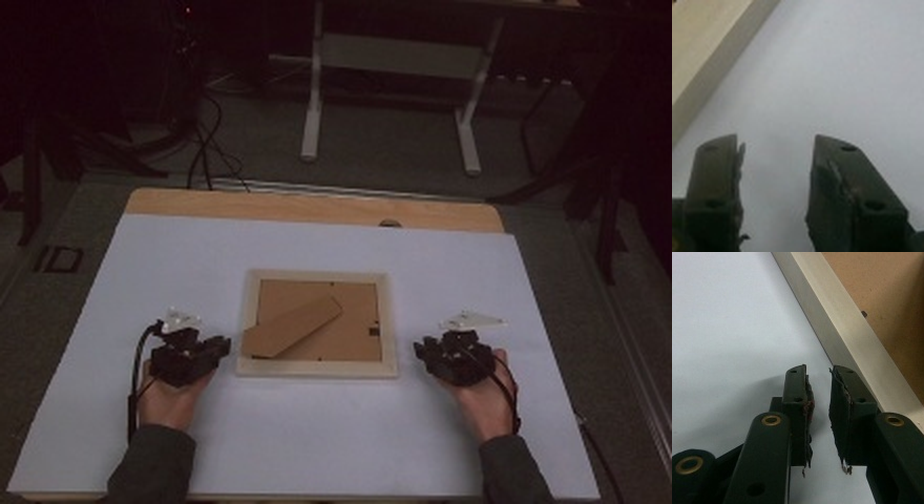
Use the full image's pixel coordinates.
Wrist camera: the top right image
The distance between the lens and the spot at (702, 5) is 15.2 centimetres.
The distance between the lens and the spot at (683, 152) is 14.2 centimetres.
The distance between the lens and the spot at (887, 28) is 17.6 centimetres.
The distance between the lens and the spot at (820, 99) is 15.7 centimetres.
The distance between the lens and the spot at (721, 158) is 8.8 centimetres.
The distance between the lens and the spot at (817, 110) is 15.5 centimetres.
